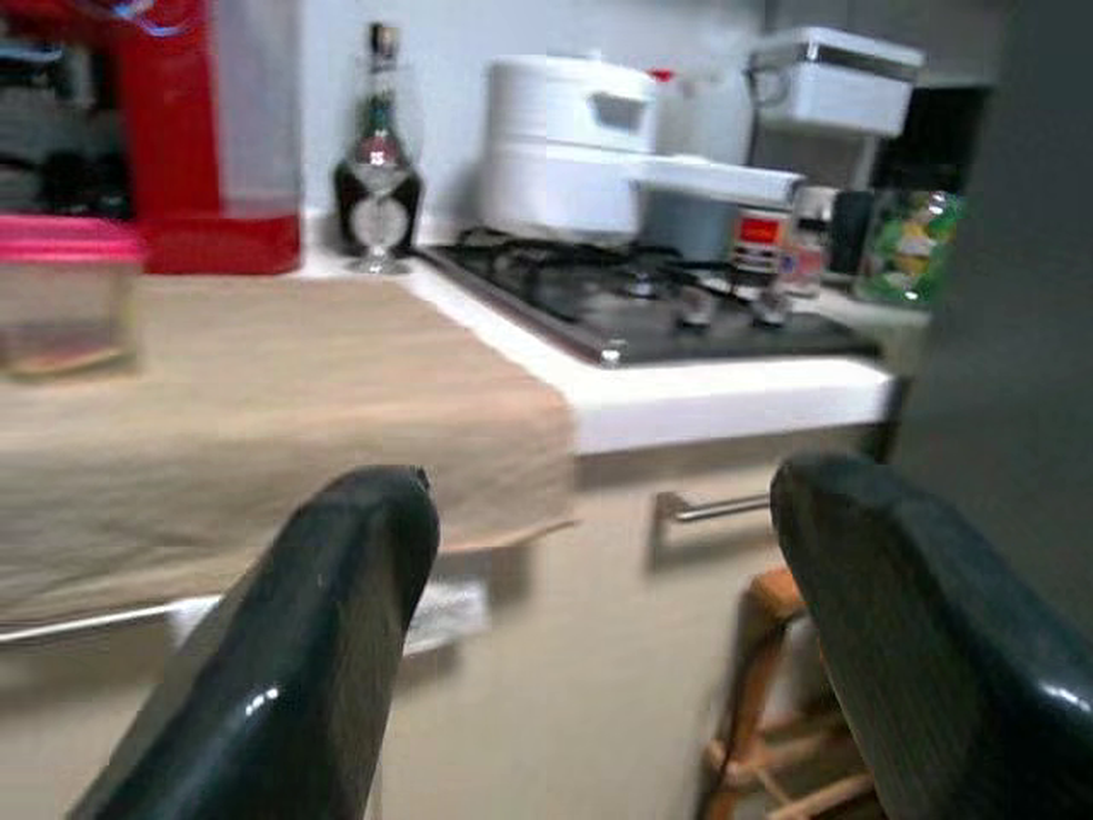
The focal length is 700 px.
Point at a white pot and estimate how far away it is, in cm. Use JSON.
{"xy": [555, 163], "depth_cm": 71.0}
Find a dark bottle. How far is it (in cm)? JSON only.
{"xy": [350, 192], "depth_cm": 74.3}
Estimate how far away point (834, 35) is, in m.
0.93
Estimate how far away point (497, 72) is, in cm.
71.9
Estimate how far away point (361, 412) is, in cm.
35.7
